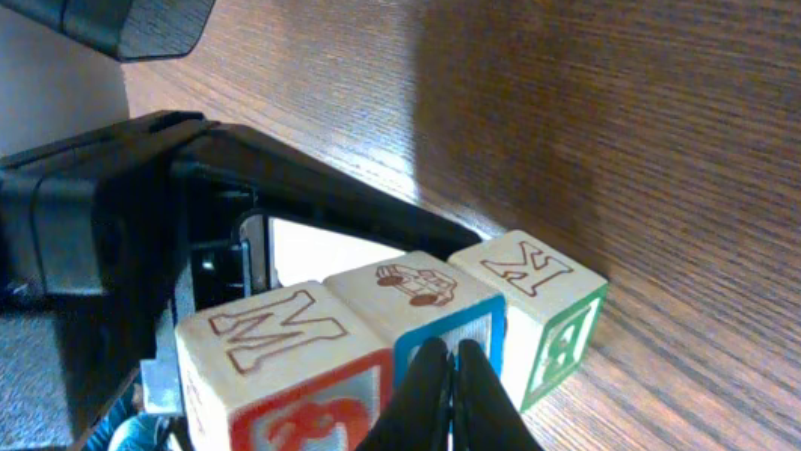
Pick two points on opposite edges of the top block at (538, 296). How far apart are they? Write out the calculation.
Actual span: about 4.0 cm
Edge pixels: (510, 232), (572, 371)
Apparent span = sqrt((572 - 510)^2 + (371 - 232)^2) = 152 px
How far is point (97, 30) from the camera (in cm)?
9.1
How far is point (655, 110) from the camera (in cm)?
11.0
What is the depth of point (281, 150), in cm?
12.5
